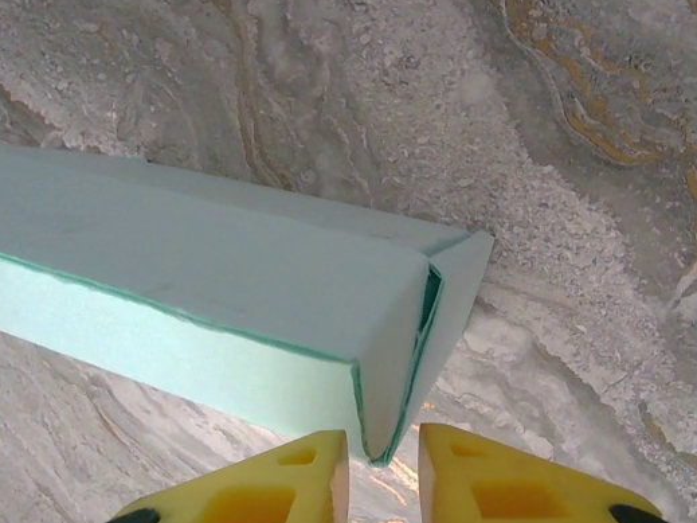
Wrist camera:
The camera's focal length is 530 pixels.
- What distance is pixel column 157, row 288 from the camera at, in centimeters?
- The z-distance from the camera to pixel column 157, row 288 is 10.1 centimeters.
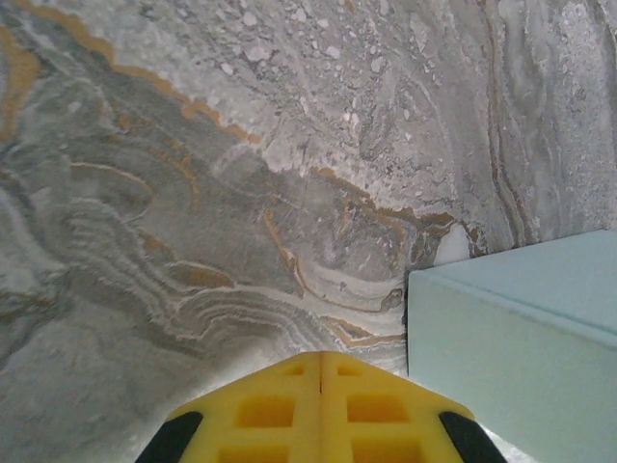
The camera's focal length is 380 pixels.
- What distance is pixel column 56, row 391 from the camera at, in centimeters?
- The z-distance from the camera to pixel column 56, row 391 is 7.8 centimeters.
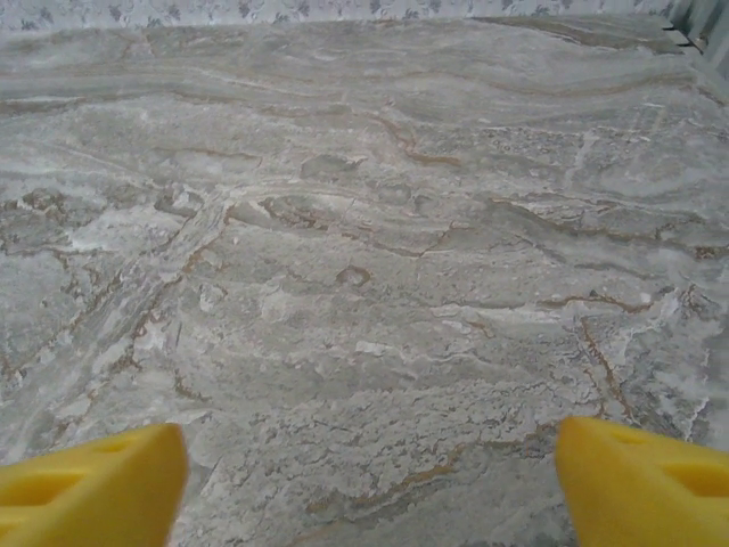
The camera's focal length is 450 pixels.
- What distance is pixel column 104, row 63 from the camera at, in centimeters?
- The z-distance from the camera to pixel column 104, row 63 is 32.8 centimeters.
